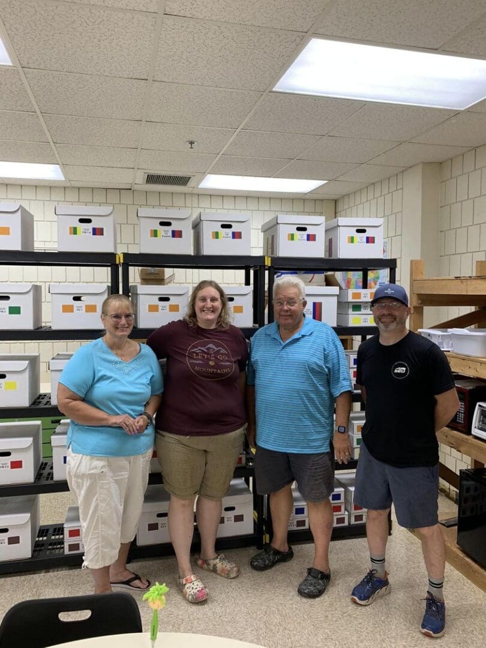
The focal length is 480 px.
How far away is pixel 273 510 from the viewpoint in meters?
2.86

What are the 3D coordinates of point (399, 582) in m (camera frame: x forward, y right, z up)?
(2.72, 0.89, -1.46)

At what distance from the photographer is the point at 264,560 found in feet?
9.39

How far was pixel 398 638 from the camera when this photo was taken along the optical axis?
2258 millimetres

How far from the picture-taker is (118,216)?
5.88 meters

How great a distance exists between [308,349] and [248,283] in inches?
37.0

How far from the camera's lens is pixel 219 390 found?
2566 mm

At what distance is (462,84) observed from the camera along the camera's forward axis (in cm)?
282

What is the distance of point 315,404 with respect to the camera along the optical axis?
2557 millimetres

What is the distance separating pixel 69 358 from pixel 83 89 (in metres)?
1.62

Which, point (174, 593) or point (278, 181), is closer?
point (174, 593)

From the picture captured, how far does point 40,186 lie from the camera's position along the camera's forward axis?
5.67 metres

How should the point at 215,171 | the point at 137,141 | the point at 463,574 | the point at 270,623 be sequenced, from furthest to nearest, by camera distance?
the point at 215,171 > the point at 137,141 > the point at 463,574 > the point at 270,623

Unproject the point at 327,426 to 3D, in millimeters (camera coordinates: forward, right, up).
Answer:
(2600, 459, -557)

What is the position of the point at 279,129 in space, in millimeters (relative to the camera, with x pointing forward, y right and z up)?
(3594, 272, 1457)

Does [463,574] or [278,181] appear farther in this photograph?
[278,181]

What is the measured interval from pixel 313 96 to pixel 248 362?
169 centimetres

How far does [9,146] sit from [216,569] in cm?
366

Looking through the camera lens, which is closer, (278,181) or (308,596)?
(308,596)

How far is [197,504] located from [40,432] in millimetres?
1088

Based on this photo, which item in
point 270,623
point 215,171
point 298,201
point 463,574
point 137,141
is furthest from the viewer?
point 298,201

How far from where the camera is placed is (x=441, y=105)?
310 centimetres

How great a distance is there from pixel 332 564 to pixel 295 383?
124 cm
